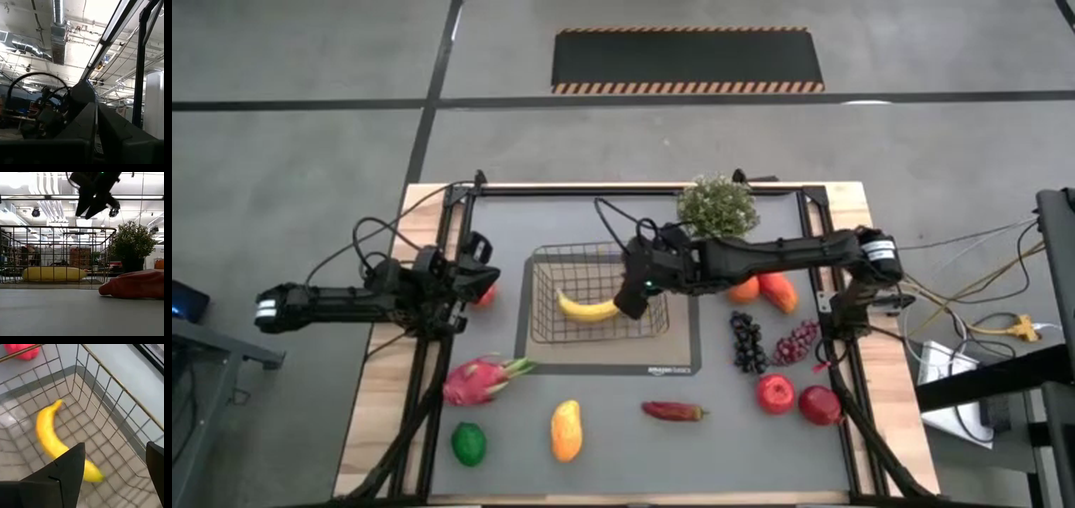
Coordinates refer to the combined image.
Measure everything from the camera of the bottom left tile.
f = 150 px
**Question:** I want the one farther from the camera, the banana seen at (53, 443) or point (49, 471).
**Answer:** The banana seen at (53, 443).

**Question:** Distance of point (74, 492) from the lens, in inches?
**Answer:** About 3 inches.

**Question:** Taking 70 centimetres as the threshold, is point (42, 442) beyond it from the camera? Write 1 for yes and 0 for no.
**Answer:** 0

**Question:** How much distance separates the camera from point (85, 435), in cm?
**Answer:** About 31 centimetres.

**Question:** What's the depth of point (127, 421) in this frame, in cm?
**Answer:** About 32 centimetres.

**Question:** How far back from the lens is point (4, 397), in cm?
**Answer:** About 35 centimetres.

